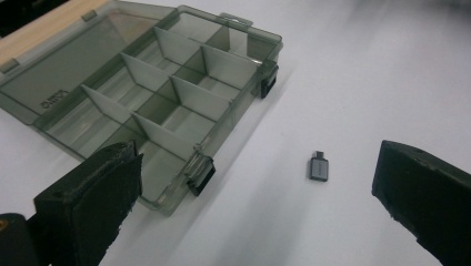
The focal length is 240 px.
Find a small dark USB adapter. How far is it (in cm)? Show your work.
Pixel: (319, 163)
Edges: (310, 165), (327, 166)
Apparent size = sqrt((327 - 310)**2 + (166 - 165)**2) = 17 px
Physical size ~ 1.5 cm
Depth = focal length * physical size / apparent size = 240 * 1.5 / 17 = 21.2 cm
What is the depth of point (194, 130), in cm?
23.1
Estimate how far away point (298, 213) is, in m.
0.19
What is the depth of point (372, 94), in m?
0.25
